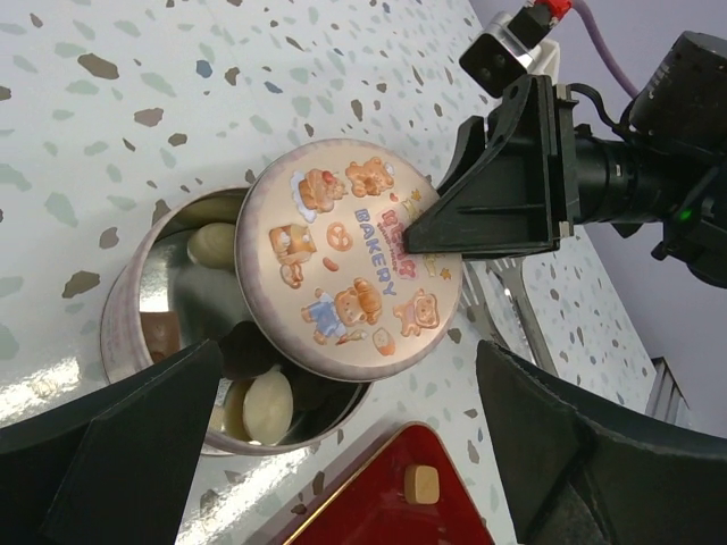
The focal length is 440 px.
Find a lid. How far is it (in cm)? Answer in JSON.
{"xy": [352, 307], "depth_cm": 21.9}
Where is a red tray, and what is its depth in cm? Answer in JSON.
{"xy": [367, 511], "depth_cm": 28.5}
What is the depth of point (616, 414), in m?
0.083
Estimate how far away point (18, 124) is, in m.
0.227
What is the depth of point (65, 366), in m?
0.208
